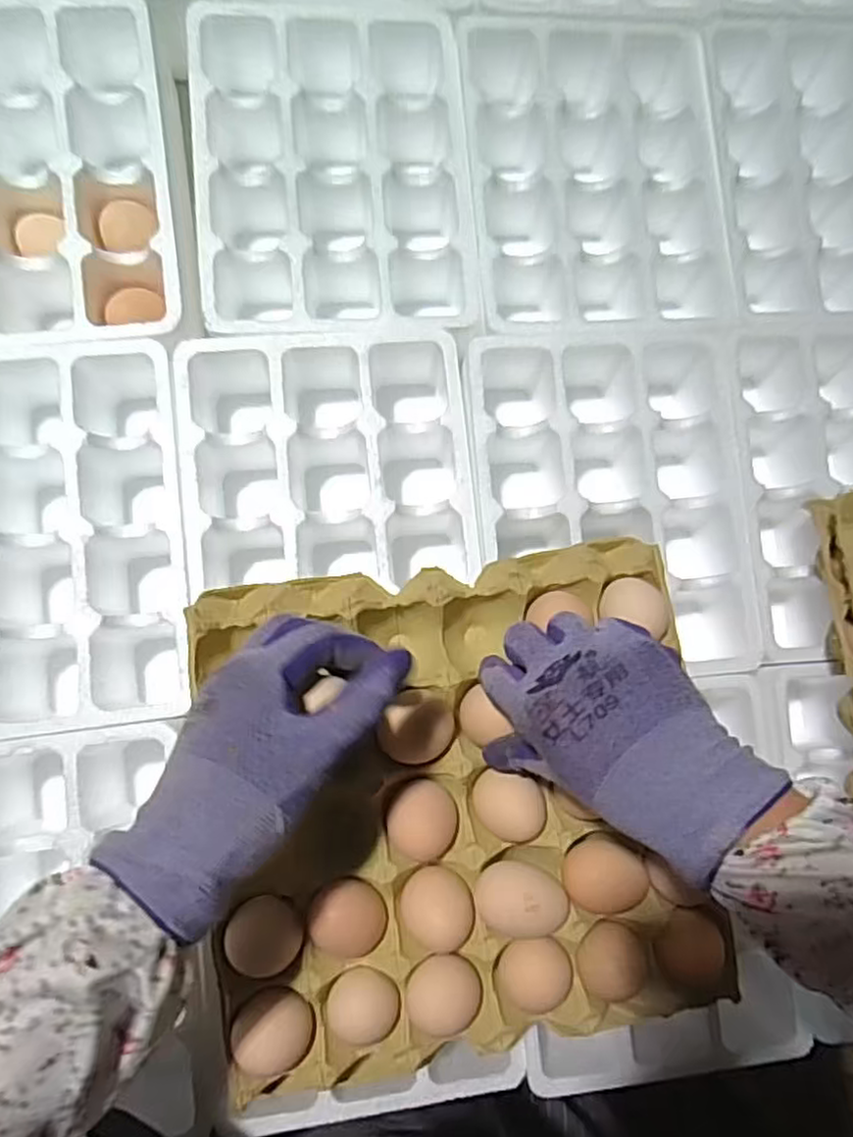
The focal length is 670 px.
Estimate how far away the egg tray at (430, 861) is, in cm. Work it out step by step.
Edges: (215, 985), (727, 921)
True size ≈ 30.4 cm
Size in pixels = √((727 − 215)² + (985 − 921)²) = 516 px
Depth = focal length × true size / size in pixels = 670 × 30.4 / 516 = 39.5 cm
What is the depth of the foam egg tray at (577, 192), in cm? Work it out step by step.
Edges: (593, 25), (593, 324)
True size ≈ 22.8 cm
Size in pixels = 324 − 25 = 299 px
Depth = focal length × true size / size in pixels = 670 × 22.8 / 299 = 51.1 cm
